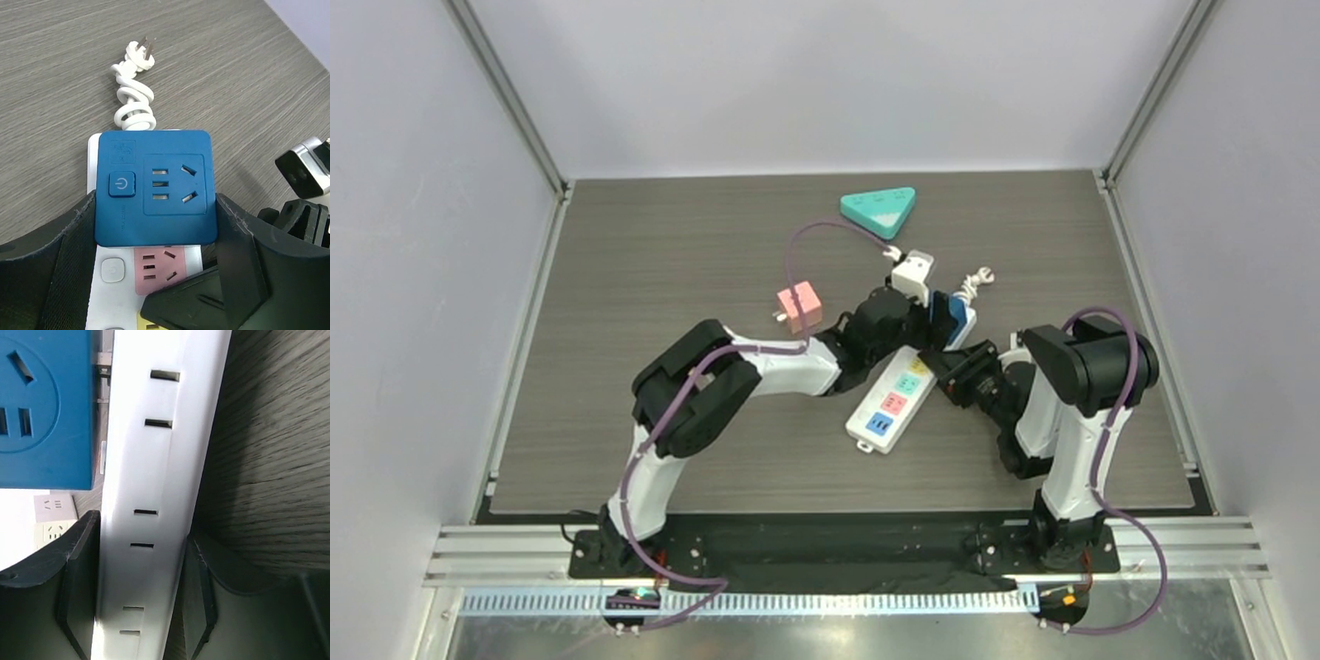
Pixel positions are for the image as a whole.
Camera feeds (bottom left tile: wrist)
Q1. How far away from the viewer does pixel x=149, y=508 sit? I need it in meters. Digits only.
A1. 0.109

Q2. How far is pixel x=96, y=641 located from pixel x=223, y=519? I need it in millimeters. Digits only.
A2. 74

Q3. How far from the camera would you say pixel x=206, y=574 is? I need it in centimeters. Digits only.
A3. 8.7

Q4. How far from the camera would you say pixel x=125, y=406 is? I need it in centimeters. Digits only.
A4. 9.4

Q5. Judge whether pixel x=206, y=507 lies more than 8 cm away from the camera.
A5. Yes.

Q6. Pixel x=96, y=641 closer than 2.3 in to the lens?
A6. No.

